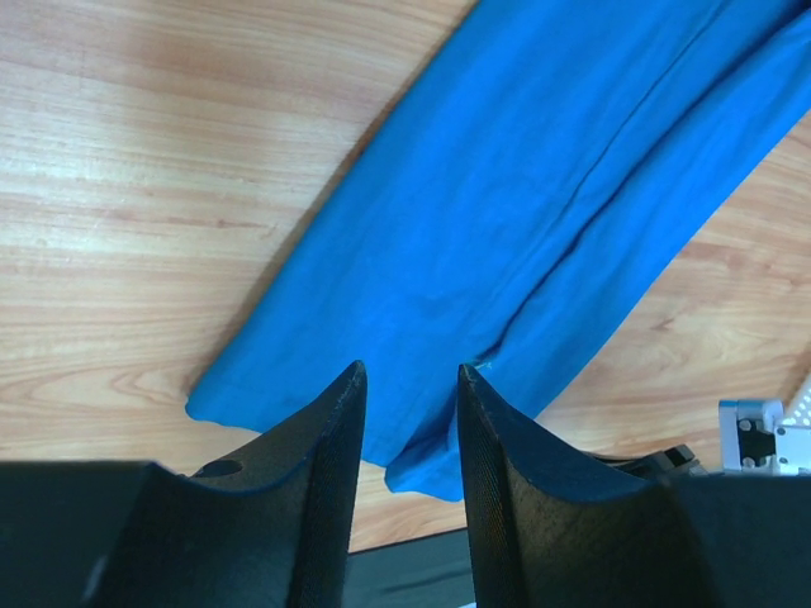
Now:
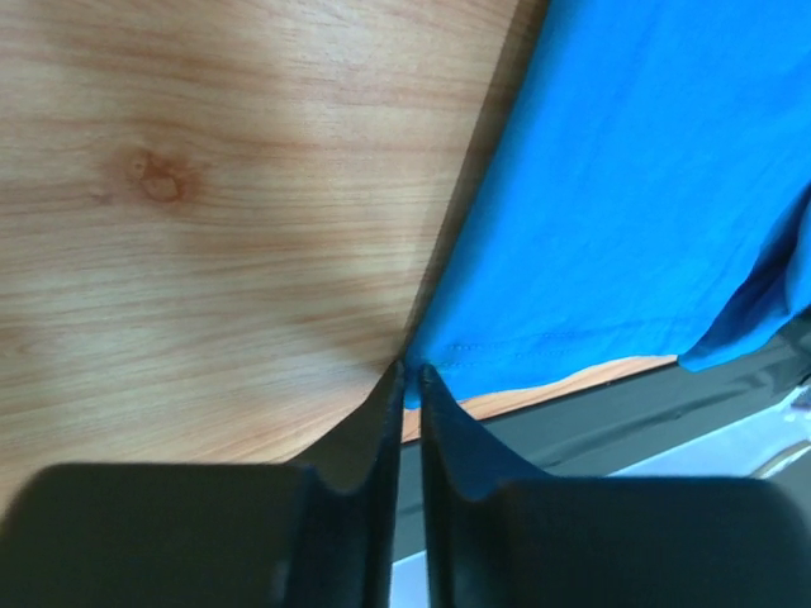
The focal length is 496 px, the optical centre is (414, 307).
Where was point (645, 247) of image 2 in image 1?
hidden
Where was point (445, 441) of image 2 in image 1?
on the gripper
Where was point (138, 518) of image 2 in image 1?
on the gripper
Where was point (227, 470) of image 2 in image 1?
on the gripper
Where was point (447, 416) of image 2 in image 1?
on the gripper
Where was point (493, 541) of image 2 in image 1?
on the gripper
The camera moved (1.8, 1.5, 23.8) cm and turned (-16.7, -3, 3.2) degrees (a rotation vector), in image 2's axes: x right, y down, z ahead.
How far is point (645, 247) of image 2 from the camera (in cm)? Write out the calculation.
Match in image 1: hidden, so can't triangulate
Depth ≈ 15.4 cm
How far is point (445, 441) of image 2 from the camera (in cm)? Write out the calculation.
Match in image 1: it moves with the camera, so can't triangulate
Depth ≈ 8.8 cm
